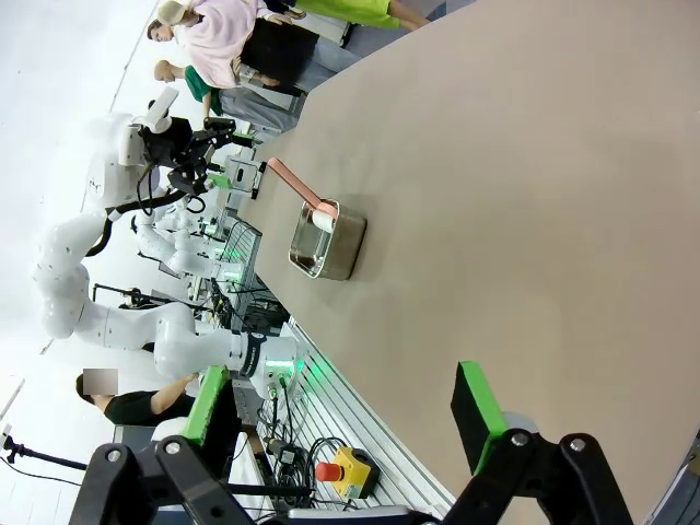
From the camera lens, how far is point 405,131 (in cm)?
57.8

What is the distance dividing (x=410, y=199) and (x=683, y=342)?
38.8cm

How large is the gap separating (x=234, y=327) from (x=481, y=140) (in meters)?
1.972

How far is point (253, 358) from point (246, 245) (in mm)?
1339

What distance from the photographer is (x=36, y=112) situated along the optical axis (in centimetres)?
297.5

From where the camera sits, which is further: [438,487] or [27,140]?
[27,140]

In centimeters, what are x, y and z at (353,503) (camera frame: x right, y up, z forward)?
(0.6, -45.7, 68.3)

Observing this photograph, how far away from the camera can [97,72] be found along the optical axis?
3.129m

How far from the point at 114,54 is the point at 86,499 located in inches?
176.43

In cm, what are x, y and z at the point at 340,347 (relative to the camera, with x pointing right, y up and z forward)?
(-1.6, -11.9, 60.0)

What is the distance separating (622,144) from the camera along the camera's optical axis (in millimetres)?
258

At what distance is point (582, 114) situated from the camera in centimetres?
29.9

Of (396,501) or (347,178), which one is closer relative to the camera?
(396,501)

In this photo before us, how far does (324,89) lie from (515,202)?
2.679 feet

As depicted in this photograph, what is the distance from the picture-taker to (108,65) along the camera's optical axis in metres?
3.148

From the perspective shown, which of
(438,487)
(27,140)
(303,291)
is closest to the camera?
(438,487)

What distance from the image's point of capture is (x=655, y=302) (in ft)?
0.712

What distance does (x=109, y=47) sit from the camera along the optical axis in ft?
10.128

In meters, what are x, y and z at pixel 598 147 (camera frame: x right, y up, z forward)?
(0.210, 0.104, 0.280)

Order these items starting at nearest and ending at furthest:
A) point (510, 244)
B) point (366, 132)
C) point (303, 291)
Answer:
point (510, 244) < point (366, 132) < point (303, 291)

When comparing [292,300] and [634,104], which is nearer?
[634,104]

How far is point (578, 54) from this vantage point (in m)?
0.307

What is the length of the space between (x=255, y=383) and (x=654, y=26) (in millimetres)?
1144
